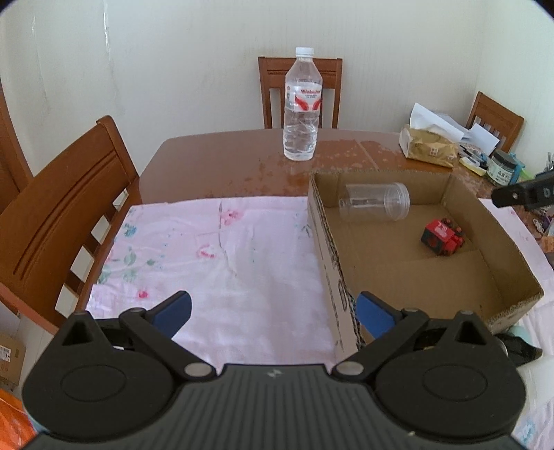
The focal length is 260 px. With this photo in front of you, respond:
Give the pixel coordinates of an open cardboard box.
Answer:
(325, 243)

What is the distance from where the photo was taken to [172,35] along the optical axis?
835mm

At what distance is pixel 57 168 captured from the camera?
0.301 m

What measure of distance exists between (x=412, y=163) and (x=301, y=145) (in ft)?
0.835

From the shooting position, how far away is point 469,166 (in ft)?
1.626

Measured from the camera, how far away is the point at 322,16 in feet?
2.730

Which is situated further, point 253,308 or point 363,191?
point 363,191

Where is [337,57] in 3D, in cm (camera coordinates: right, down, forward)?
(29.3, -81.6, 97.6)

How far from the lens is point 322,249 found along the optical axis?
0.857ft

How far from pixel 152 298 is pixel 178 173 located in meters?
0.276

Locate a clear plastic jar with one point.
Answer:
(376, 201)

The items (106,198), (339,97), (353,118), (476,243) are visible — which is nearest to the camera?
(476,243)

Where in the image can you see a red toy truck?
(442,236)

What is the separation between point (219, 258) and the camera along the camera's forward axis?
0.305 metres

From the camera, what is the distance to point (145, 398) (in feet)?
0.145

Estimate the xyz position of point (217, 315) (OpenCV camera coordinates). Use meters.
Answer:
(-0.058, 0.084, 0.248)

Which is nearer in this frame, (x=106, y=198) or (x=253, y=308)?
(x=253, y=308)

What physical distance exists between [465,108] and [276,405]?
1773 millimetres

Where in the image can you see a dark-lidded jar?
(502, 166)

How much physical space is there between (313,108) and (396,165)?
0.214m

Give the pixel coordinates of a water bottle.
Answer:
(300,107)

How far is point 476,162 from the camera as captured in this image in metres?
0.496

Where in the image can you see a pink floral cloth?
(208,249)
